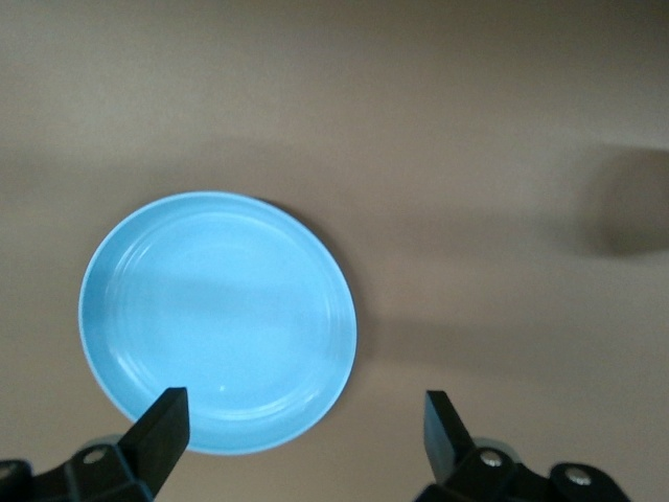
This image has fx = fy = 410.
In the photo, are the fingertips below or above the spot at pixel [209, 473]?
Above
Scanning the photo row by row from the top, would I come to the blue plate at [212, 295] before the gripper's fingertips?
Yes
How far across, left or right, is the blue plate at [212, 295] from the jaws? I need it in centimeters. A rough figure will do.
Left: 8 cm
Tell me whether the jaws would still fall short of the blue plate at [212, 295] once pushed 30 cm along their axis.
No
